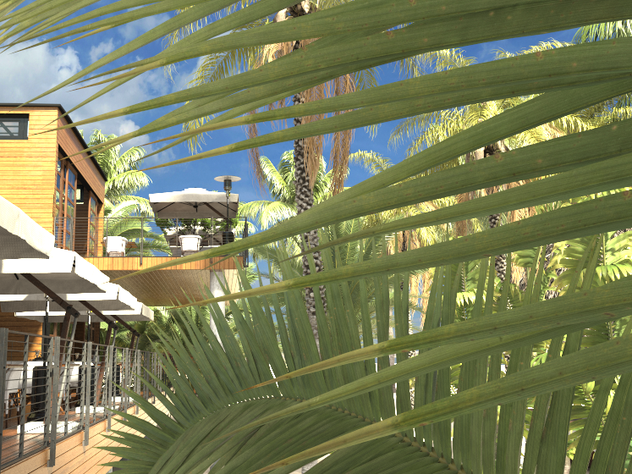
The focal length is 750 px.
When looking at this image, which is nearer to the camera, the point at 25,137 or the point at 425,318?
the point at 425,318

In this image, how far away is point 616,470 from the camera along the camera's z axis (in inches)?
29.2

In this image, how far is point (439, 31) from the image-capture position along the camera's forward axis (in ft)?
0.95

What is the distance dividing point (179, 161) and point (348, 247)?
1727cm

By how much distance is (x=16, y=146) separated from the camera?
1802cm

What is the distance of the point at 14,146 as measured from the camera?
18023 mm

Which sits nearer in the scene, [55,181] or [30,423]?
[30,423]

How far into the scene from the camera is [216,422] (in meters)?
1.39

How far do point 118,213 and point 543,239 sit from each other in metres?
36.0

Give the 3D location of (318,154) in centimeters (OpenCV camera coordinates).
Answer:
(5, -163, 1475)

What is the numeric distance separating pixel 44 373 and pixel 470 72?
10.6m

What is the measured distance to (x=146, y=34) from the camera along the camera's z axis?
1.53 feet

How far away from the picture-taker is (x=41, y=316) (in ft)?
52.7

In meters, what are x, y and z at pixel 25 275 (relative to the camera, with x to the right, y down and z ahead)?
(-3.41, 0.45, 8.69)

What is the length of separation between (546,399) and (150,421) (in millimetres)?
16560

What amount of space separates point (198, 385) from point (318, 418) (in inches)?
19.7

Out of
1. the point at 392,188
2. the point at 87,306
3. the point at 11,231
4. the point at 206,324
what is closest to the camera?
the point at 392,188

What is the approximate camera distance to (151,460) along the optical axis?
5.73 ft

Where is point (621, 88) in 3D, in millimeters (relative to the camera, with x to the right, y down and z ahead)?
(123, -60, 307)

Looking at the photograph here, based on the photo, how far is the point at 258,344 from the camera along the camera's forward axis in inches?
51.1

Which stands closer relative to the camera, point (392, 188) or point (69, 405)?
point (392, 188)

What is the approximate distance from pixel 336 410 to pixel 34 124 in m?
18.7

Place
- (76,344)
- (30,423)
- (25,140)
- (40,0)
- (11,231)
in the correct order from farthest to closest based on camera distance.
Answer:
1. (76,344)
2. (25,140)
3. (30,423)
4. (11,231)
5. (40,0)
